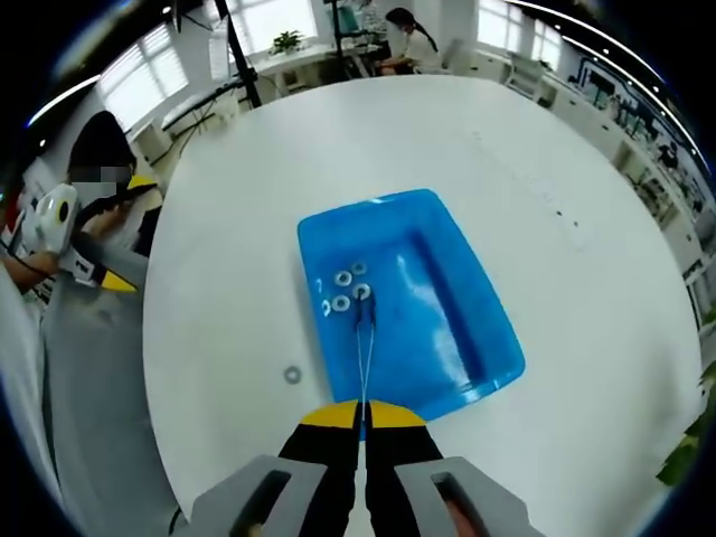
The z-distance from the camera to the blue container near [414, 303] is 20 centimeters.
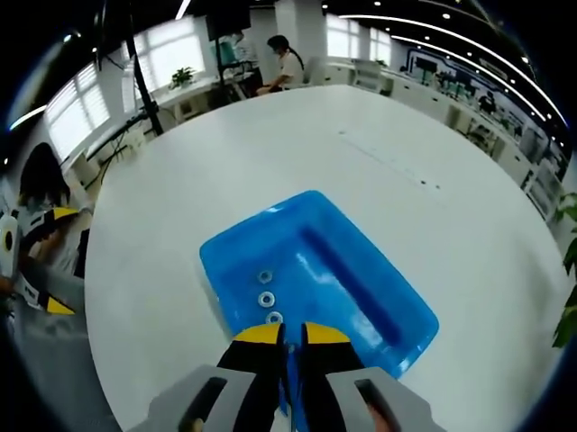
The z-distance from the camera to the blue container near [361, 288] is 16 centimeters.
